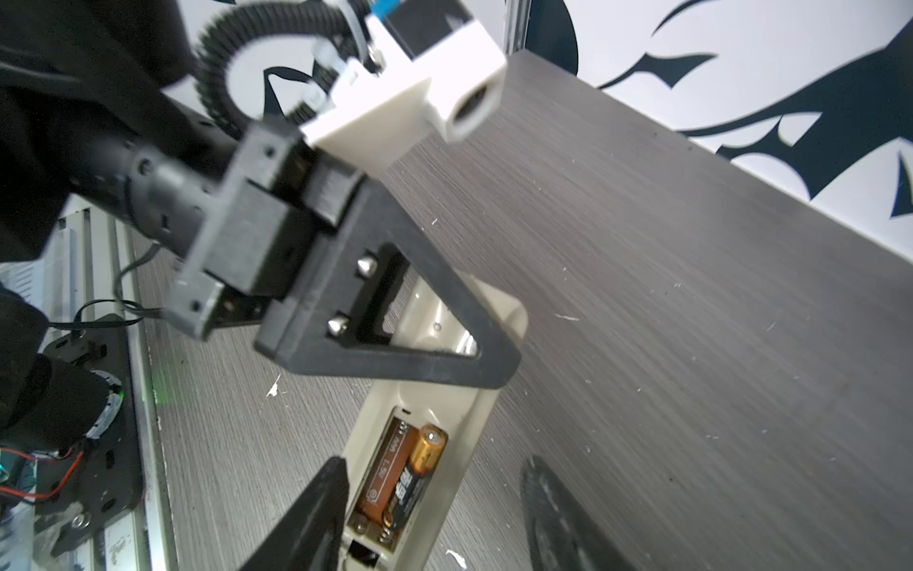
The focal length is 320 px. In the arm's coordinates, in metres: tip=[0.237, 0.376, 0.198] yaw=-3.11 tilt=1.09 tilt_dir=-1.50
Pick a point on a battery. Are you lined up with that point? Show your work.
Battery: pixel (432, 438)
Spot straight below the gripper: (439, 485)
Offset right in the image ≈ -0.001 m
Offset up in the image ≈ 0.014 m
Image right, in the arm's axes = (cos(yaw), sin(yaw)) = (cos(-3.11), sin(-3.11)) = (-1.000, -0.032)
Image up, in the arm's axes = (-sin(yaw), cos(yaw)) = (0.032, -1.000)
Move = offset right × image right + offset up × image up = -0.001 × (-1.000, -0.032) + 0.014 × (0.032, -1.000) = (0.001, -0.014) m
Target = tip + move = (0.237, 0.376) + (0.001, -0.014) = (0.238, 0.362) m
Length of the move = √(0.001² + (-0.014)²) = 0.014 m
Lined up (within 0.02 m)? 0.014 < 0.02, so yes
